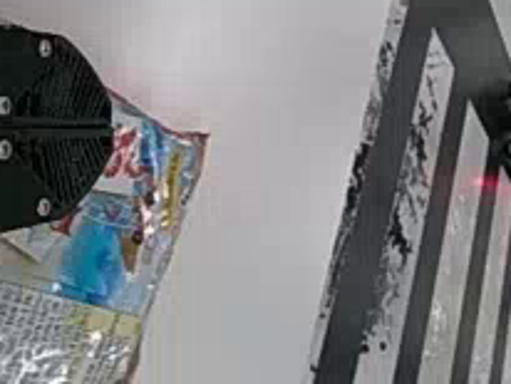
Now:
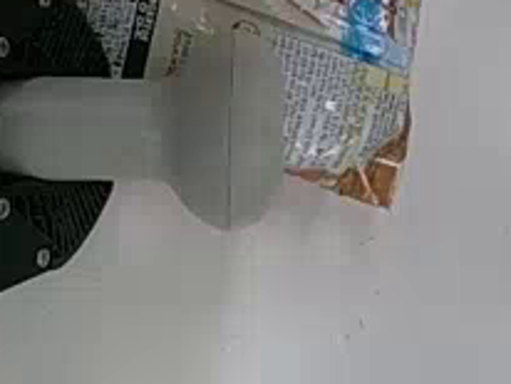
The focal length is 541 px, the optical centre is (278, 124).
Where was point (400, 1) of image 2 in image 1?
[152, 227]
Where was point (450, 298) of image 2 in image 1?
out of view
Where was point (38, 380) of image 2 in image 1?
out of view
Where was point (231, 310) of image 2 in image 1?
out of view
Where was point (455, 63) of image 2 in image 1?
[223, 256]
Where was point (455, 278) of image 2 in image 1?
out of view
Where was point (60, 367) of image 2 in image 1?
out of view
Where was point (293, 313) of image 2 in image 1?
out of view
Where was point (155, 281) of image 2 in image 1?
out of view
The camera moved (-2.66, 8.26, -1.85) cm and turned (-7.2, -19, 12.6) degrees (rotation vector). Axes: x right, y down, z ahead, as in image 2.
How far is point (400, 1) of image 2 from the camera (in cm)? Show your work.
Same point in image 1: (152, 227)
Lens distortion: small
Corrected for the turn = (152, 227) rotated by (7.2, 19, -12.6) degrees = (350, 161)
Shift in y = 161 - 1 = 160 px
Pixels from centre = 161 - 124 = 37 px
Depth = (focal length * move down - pixels from centre * move ahead) / shift = (541 * 8.26 - 37 * (-1.85)) / 160 = (4468.66 - (-68.45)) / 160 = 4537.11 / 160 = 28.4 cm
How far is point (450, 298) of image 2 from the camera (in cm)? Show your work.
Same point in image 1: out of view, so can't triangulate
Estimated depth: about 37.7 cm
